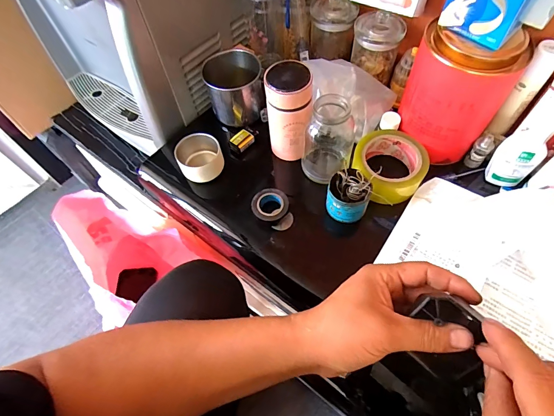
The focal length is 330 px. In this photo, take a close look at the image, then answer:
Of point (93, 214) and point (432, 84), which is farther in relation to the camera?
point (93, 214)

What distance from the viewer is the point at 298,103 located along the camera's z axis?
436mm

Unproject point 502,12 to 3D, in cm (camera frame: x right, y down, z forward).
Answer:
(23.6, -20.3, 33.5)

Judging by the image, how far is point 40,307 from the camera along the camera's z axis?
0.851 meters

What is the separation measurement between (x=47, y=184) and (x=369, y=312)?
3.557 ft

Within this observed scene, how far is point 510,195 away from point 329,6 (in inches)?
15.34

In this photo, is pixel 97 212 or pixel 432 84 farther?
pixel 97 212

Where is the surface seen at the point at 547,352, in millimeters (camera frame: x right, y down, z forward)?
(313, 166, 369)

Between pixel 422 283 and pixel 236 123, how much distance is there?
16.25 inches

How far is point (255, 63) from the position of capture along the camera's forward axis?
1.784ft

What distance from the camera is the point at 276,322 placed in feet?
0.904

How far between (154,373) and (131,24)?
0.398 meters

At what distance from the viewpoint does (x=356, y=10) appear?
528mm

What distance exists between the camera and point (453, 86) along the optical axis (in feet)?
1.305

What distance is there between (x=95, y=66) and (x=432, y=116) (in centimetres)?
60.2

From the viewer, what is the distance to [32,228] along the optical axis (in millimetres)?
992

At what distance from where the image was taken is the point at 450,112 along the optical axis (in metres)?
0.424

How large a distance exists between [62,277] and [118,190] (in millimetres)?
265

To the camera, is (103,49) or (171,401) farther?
(103,49)

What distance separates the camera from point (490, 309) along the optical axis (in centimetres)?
39.5

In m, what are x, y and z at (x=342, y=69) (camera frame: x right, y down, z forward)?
(0.104, -0.218, 0.517)

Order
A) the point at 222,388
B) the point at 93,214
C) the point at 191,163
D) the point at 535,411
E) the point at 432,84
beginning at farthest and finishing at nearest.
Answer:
the point at 93,214, the point at 191,163, the point at 432,84, the point at 222,388, the point at 535,411

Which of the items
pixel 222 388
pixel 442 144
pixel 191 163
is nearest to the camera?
pixel 222 388
